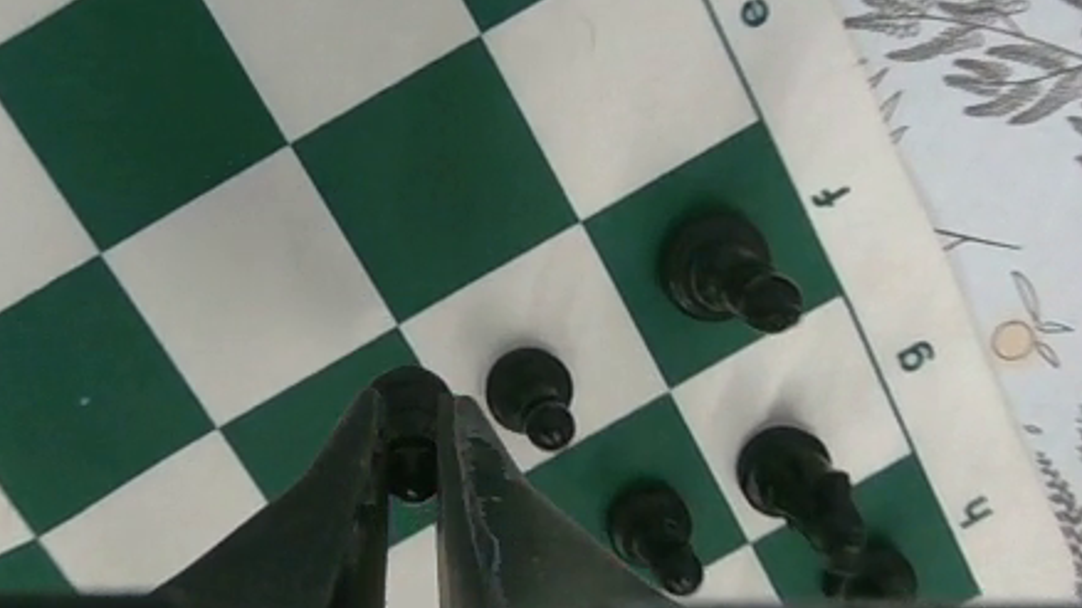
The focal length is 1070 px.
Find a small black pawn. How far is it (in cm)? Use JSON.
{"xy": [524, 381], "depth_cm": 19.1}
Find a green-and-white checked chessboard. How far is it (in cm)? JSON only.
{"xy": [38, 67], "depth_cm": 17.2}
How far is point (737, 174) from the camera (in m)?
0.191
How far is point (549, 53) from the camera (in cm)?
18.2
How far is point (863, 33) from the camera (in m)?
0.189
